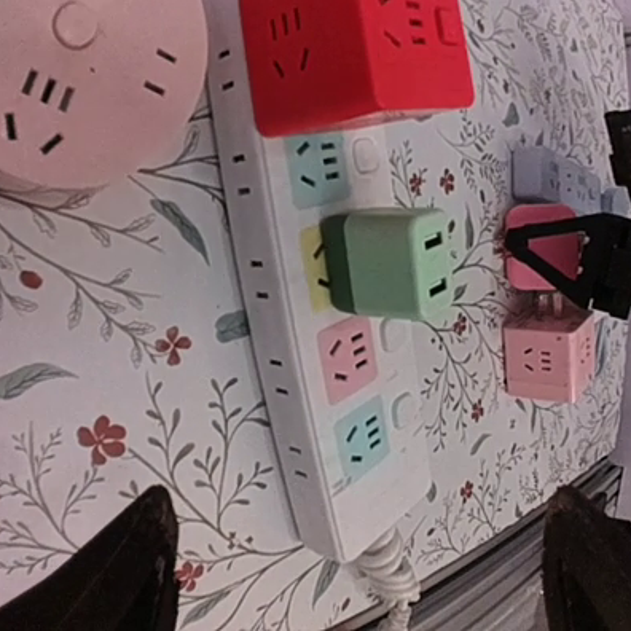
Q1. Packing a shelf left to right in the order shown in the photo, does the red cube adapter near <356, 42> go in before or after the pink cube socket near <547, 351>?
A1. before

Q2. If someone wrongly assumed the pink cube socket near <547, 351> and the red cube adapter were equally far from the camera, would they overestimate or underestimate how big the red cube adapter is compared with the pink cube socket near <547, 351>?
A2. overestimate

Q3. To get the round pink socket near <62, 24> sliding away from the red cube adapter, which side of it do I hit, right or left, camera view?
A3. right

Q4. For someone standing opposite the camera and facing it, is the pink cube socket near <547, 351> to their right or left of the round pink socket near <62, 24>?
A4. left

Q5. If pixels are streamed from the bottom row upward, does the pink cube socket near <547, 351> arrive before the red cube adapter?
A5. yes

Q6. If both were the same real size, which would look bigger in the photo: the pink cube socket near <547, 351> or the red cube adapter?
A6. the red cube adapter

